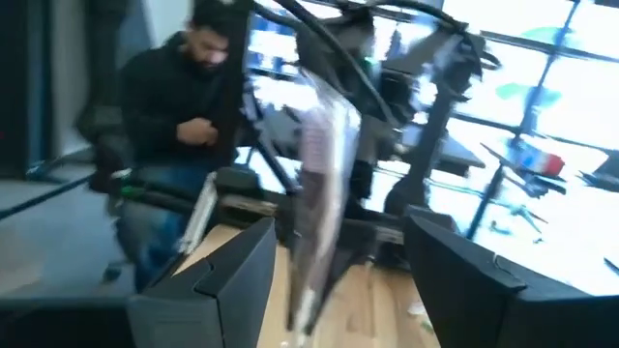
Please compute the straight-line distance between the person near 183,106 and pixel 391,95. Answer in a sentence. Taking depth into account, the person near 183,106 and pixel 391,95 are 39.8 inches apart.
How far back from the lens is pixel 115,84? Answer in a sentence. The distance from the camera to pixel 115,84 is 22.6 inches.
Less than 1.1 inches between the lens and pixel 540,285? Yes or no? no
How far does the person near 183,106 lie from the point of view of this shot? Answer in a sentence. The person near 183,106 lies at roughly 44.5 inches from the camera.
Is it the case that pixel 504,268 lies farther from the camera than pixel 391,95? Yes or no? no
